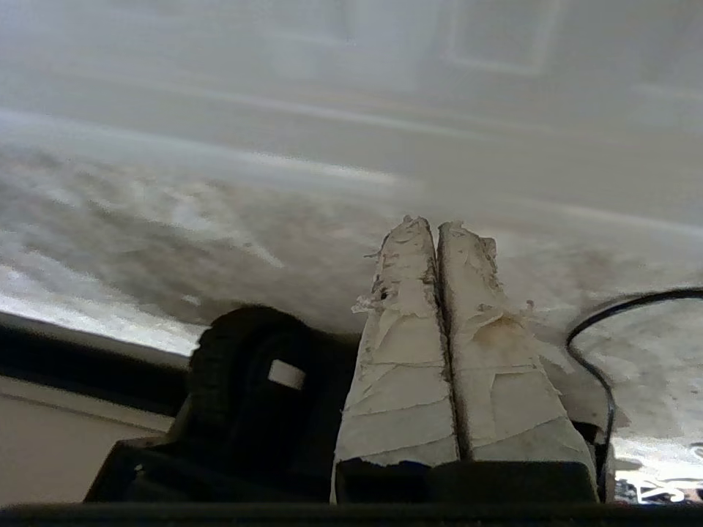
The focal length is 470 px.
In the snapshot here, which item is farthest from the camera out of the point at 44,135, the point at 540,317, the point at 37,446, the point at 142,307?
the point at 37,446

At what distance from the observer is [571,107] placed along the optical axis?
16.6cm

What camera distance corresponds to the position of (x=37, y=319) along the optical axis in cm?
92.0

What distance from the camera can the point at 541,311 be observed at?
1.088 ft

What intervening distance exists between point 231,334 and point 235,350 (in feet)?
0.061

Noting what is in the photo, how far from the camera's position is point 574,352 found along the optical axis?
389 mm

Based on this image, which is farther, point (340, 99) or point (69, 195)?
point (69, 195)

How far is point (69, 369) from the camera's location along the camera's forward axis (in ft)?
3.766

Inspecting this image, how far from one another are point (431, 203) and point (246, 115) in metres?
0.100

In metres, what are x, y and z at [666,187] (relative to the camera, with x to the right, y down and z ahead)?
(0.134, -0.033, 0.187)

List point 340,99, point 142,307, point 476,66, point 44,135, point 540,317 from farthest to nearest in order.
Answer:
1. point 142,307
2. point 540,317
3. point 44,135
4. point 340,99
5. point 476,66

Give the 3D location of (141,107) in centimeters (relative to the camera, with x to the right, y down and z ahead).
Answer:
(-10.2, -7.7, 23.9)

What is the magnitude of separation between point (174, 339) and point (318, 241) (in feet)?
1.809

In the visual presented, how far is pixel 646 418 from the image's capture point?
526 millimetres

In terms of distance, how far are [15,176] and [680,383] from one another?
0.563 meters

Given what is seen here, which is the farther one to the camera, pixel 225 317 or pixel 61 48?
pixel 225 317

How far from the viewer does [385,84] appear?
0.183 metres

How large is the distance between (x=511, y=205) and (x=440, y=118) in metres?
0.066

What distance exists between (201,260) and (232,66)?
0.248m

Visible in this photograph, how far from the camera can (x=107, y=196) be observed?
1.127 feet

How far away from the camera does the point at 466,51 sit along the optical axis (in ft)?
0.521

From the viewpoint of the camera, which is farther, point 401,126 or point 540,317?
point 540,317

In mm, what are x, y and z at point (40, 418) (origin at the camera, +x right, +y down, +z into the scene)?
(-677, 339, 1078)
